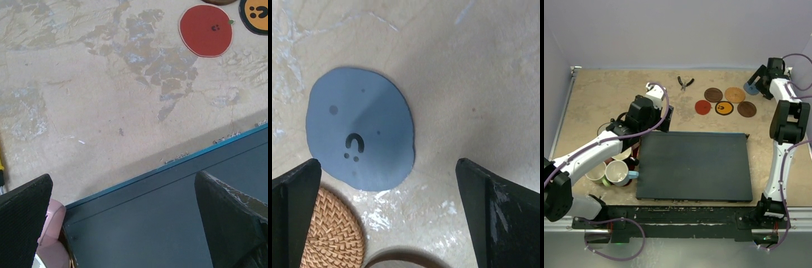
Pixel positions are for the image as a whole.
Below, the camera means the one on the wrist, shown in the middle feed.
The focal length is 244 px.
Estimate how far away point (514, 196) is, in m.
0.09
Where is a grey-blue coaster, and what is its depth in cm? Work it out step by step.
Location: (361, 128)
Edges: (360, 69), (360, 190)
Size in the image = 190 - 69 = 121 px
Real size: about 8.6 cm
Depth = focal length * real size / size in the image = 244 * 8.6 / 121 = 17.3 cm
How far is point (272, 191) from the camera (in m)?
0.09
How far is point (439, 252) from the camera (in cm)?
17.3
